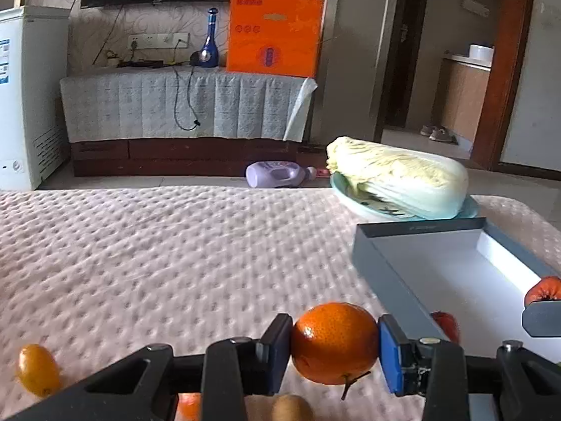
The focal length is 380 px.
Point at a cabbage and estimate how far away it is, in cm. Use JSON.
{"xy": [427, 186], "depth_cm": 45.1}
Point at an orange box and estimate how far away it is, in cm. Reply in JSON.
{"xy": [273, 36], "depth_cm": 147.1}
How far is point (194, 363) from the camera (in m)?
0.093
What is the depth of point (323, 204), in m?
0.490
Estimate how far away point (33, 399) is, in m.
0.171
